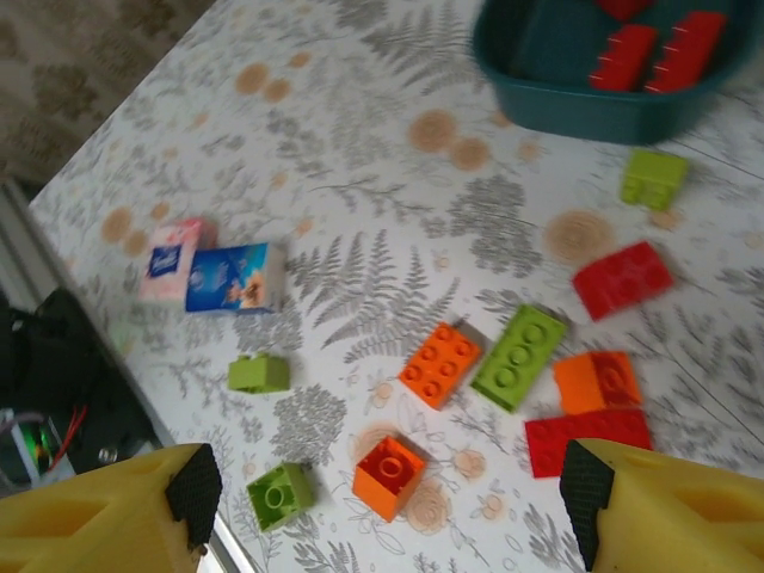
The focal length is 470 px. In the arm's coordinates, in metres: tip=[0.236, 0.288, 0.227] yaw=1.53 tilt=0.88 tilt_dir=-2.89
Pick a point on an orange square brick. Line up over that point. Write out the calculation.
Orange square brick: at (442, 364)
Going straight down, the gripper lands at: (504, 470)
Gap right in the image ~ -0.030 m
Gap up in the image ~ 0.062 m
Image right, in the arm's axes = (cos(yaw), sin(yaw)) = (cos(1.53), sin(1.53)) = (0.041, 0.999)
Image up, in the arm's axes = (-sin(yaw), cos(yaw)) = (-0.999, 0.041)
Move = gap right * image right + gap up * image up = -0.030 * (0.041, 0.999) + 0.062 * (-0.999, 0.041) = (-0.063, -0.027) m
New position = tip + move = (0.236, 0.288) + (-0.063, -0.027) = (0.173, 0.261) m
Length of the move = sqrt((-0.063)**2 + (-0.027)**2) = 0.069 m
Lined up before the move (within 0.02 m)? 0.069 >= 0.02, so no
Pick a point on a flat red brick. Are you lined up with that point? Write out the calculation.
Flat red brick: at (552, 443)
Going straight down, the gripper lands at: (504, 470)
Gap right in the image ~ 0.029 m
Gap up in the image ~ 0.013 m
Image right, in the arm's axes = (cos(yaw), sin(yaw)) = (cos(1.53), sin(1.53)) = (0.041, 0.999)
Image up, in the arm's axes = (-sin(yaw), cos(yaw)) = (-0.999, 0.041)
Move = gap right * image right + gap up * image up = 0.029 * (0.041, 0.999) + 0.013 * (-0.999, 0.041) = (-0.012, 0.030) m
New position = tip + move = (0.236, 0.288) + (-0.012, 0.030) = (0.224, 0.318) m
Length of the move = sqrt((-0.012)**2 + 0.030**2) = 0.032 m
Lined up (within 0.02 m)? 0.032 >= 0.02, so no
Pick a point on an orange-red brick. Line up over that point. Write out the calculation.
Orange-red brick: at (390, 478)
Going straight down, the gripper lands at: (504, 470)
Gap right in the image ~ -0.064 m
Gap up in the image ~ -0.004 m
Image right, in the arm's axes = (cos(yaw), sin(yaw)) = (cos(1.53), sin(1.53)) = (0.041, 0.999)
Image up, in the arm's axes = (-sin(yaw), cos(yaw)) = (-0.999, 0.041)
Move = gap right * image right + gap up * image up = -0.064 * (0.041, 0.999) + (-0.004) * (-0.999, 0.041) = (0.001, -0.064) m
New position = tip + move = (0.236, 0.288) + (0.001, -0.064) = (0.237, 0.224) m
Length of the move = sqrt(0.001**2 + (-0.064)**2) = 0.064 m
Lined up before the move (within 0.02 m)? 0.064 >= 0.02, so no
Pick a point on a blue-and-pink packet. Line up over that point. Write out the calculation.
Blue-and-pink packet: at (215, 277)
Going straight down, the gripper lands at: (504, 470)
Gap right in the image ~ -0.204 m
Gap up in the image ~ 0.145 m
Image right, in the arm's axes = (cos(yaw), sin(yaw)) = (cos(1.53), sin(1.53)) = (0.041, 0.999)
Image up, in the arm's axes = (-sin(yaw), cos(yaw)) = (-0.999, 0.041)
Move = gap right * image right + gap up * image up = -0.204 * (0.041, 0.999) + 0.145 * (-0.999, 0.041) = (-0.153, -0.198) m
New position = tip + move = (0.236, 0.288) + (-0.153, -0.198) = (0.083, 0.090) m
Length of the move = sqrt((-0.153)**2 + (-0.198)**2) = 0.250 m
Lined up before the move (within 0.02 m)? 0.250 >= 0.02, so no
